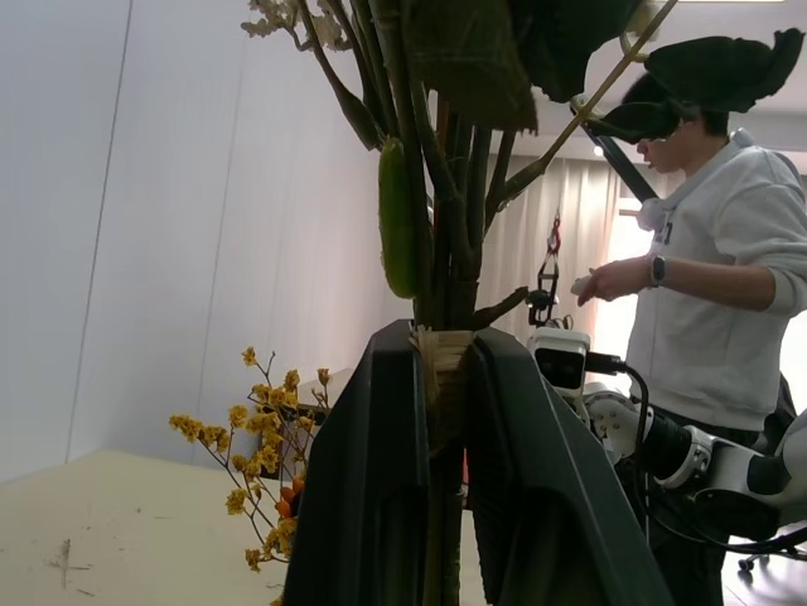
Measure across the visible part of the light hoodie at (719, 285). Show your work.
Real size ~ 66.8 cm
Endpoints: (709, 423), (732, 134)
Size in the image = sqrt((732 - 709)**2 + (423 - 134)**2) = 290 px
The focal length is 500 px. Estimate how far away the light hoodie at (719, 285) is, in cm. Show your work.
Depth = focal length * real size / size in the image = 500 * 66.8 / 290 = 115.2 cm
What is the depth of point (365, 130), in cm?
9.9
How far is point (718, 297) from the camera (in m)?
0.981
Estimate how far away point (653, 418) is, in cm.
44.4
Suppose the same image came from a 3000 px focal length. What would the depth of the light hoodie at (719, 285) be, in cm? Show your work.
Depth = focal length * real size / size in the image = 3000 * 66.8 / 290 = 691.0 cm
